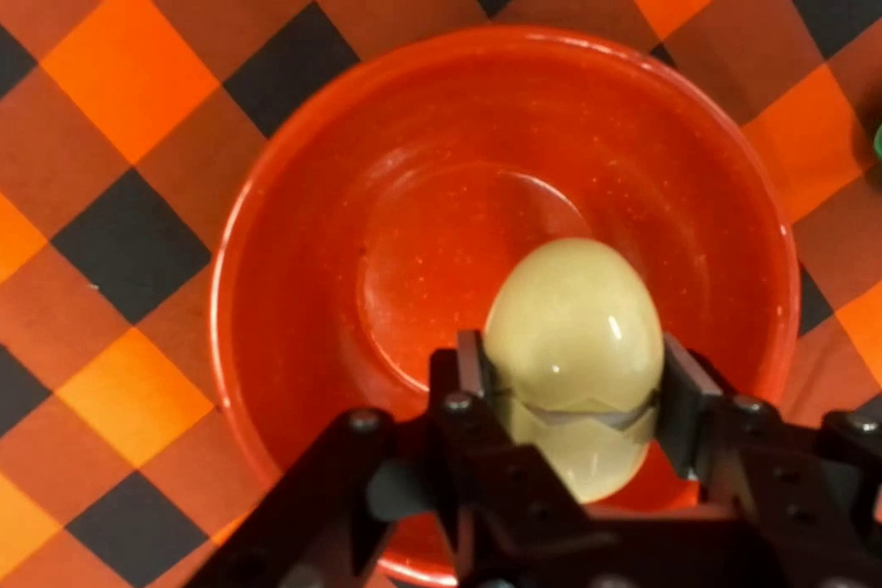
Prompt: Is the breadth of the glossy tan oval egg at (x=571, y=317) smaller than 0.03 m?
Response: no

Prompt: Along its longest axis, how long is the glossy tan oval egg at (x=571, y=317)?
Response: I make the glossy tan oval egg at (x=571, y=317) about 0.063 m.

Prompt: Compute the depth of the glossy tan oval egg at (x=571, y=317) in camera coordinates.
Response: Roughly 0.142 m from the viewpoint.

